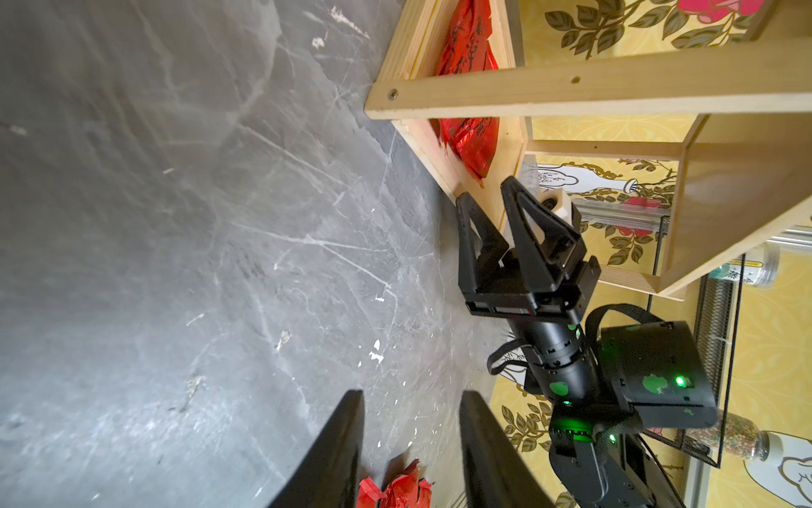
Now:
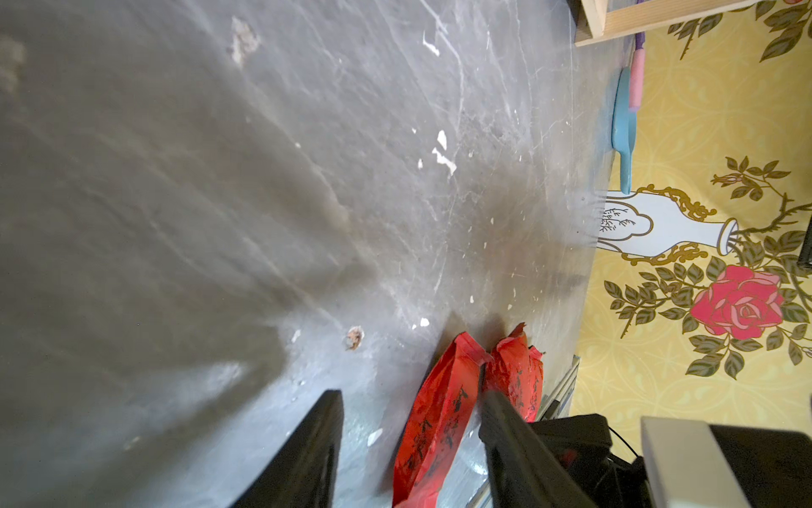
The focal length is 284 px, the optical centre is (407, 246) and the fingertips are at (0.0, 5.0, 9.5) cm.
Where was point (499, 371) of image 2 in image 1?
[391, 504]
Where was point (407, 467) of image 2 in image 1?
out of view
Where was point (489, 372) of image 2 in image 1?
[382, 505]
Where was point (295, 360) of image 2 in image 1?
out of view
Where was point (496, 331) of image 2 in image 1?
[396, 465]
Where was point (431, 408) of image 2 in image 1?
out of view
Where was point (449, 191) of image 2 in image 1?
[376, 374]
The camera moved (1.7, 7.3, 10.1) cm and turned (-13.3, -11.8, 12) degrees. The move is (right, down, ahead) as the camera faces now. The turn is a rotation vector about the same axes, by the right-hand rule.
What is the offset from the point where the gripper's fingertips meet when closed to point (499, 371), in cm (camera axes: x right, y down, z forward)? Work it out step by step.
Same point in image 1: (391, 504)
Lens distortion: small, but non-square pixels can throw off triangulation
Depth ~ 22.7 cm
Right of the camera ~ 7.4 cm
Down from the camera ~ 9.4 cm
From the fingertips = (right, down, depth) - fingertips = (7.4, 9.4, 22.7) - (0.0, 5.0, 9.5) = (7.4, 4.4, 13.2) cm
Is that point where the fingertips would close? no
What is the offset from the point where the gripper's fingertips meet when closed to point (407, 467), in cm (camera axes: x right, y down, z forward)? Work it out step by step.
Same point in image 1: out of view, so can't triangulate
Depth ~ 16.0 cm
Right of the camera ~ 0.0 cm
Down from the camera ~ 11.7 cm
From the fingertips = (right, down, depth) - fingertips = (0.0, 11.7, 16.0) - (0.0, 5.0, 9.5) = (0.0, 6.7, 6.5) cm
Is that point where the fingertips would close? no
